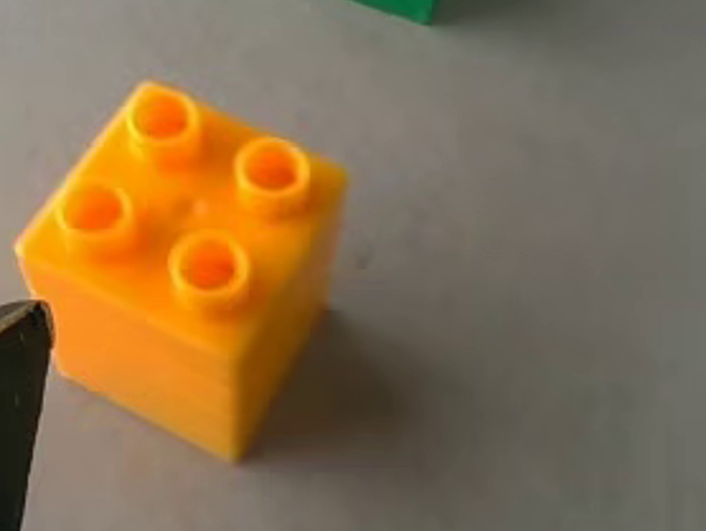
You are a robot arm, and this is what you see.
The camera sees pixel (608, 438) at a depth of 15.0 cm.
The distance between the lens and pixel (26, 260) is 12.2 cm.
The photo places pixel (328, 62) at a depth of 18.2 cm.
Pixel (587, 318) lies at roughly 16.0 cm from the camera.
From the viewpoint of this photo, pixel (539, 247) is 16.6 cm away.
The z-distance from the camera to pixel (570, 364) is 15.6 cm.
